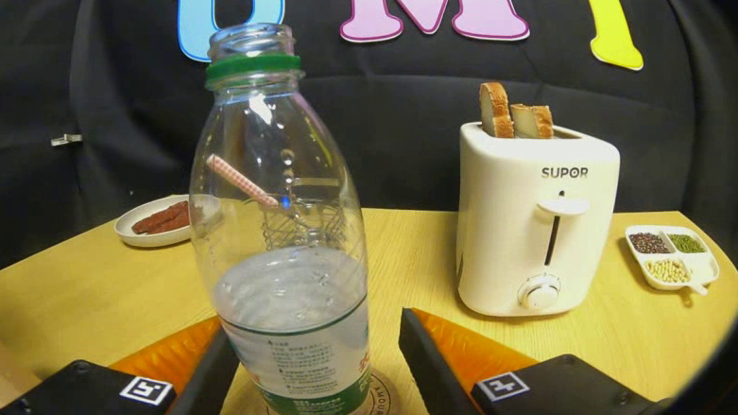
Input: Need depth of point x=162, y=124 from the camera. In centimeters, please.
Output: I'd estimate 62.3 centimeters.
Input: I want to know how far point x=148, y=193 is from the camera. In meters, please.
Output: It's about 0.721 meters away.
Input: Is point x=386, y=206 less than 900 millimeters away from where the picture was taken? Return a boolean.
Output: true
